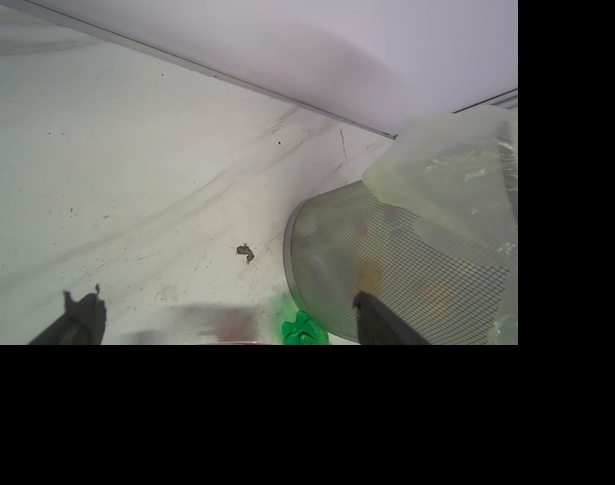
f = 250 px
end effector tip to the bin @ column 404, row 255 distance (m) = 0.25
